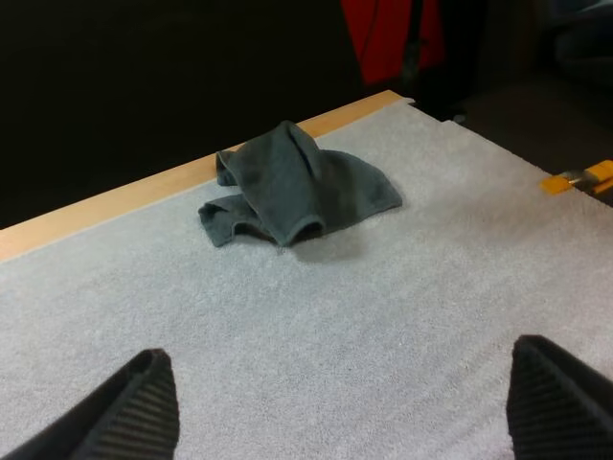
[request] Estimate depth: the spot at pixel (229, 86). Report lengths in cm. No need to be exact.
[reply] The spot at pixel (229, 86) has a depth from the camera of 106 cm.
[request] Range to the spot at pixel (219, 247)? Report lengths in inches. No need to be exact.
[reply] The depth of the spot at pixel (219, 247) is 26 in.
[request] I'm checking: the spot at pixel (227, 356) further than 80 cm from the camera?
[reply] no
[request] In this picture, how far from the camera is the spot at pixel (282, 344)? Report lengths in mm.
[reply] Along the camera's viewing axis, the spot at pixel (282, 344) is 550 mm out.
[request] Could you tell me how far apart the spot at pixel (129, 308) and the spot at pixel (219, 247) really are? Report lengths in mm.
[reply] The distance separating the spot at pixel (129, 308) and the spot at pixel (219, 247) is roughly 119 mm.
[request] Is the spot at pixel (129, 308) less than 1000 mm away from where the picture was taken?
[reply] yes
